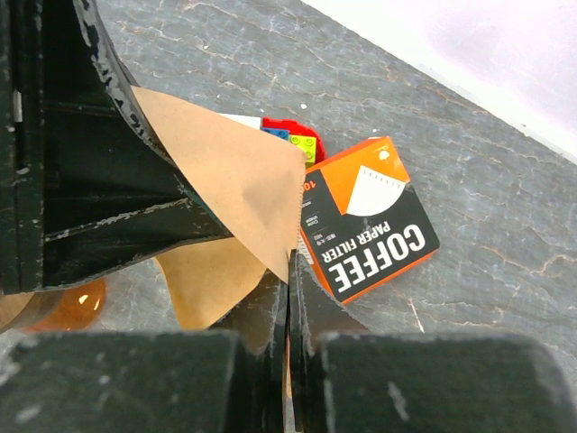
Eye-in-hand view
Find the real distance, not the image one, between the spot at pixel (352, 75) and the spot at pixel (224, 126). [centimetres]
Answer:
approx. 44.1 centimetres
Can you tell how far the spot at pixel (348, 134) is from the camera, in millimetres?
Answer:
approx. 505 millimetres
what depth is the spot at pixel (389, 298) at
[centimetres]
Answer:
approx. 44.4 centimetres
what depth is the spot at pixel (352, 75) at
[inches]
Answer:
approx. 21.0 inches
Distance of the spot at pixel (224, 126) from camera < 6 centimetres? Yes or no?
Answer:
no
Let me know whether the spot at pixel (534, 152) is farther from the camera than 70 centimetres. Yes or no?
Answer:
no
